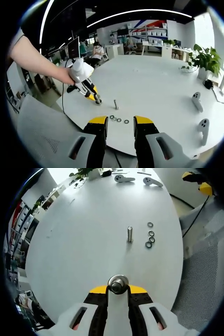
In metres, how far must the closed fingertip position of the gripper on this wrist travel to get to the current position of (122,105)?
0.230

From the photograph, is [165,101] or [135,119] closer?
[135,119]

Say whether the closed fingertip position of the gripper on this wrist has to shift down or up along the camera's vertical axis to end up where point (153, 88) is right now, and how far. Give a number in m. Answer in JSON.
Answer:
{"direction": "up", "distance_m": 0.032}

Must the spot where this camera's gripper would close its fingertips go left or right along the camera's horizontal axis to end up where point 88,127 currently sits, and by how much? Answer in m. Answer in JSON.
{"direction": "left", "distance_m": 0.046}

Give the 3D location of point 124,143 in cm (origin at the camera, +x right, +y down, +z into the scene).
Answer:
(2.2, 20.6, 19.9)

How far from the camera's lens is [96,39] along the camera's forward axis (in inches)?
207.06

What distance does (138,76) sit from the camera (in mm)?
553

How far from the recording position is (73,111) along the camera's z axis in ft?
1.152

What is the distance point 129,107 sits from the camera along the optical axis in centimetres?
33.5

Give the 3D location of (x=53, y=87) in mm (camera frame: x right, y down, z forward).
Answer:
(-2766, 135, 2341)

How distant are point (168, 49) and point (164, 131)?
9.795 feet

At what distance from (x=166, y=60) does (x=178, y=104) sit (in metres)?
0.770

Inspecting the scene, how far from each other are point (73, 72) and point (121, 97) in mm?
270

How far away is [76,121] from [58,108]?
0.723 feet

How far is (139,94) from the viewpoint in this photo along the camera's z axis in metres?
0.393

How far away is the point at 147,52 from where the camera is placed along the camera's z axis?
451.4 cm

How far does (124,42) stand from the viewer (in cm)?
402.3

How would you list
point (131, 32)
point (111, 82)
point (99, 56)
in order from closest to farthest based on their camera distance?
point (111, 82) < point (99, 56) < point (131, 32)

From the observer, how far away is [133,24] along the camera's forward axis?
4.236 metres

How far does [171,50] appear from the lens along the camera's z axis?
2.054 metres

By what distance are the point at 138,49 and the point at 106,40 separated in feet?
9.069

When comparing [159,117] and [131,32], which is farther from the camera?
[131,32]

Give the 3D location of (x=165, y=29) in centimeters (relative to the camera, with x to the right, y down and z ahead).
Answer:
(320.1, -365.9, 316.4)

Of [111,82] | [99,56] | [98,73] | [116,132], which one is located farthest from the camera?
[99,56]

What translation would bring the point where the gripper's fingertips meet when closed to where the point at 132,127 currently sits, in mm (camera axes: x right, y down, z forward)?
(44, 110, 123)

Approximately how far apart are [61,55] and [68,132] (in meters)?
5.792

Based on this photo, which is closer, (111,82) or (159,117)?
(159,117)
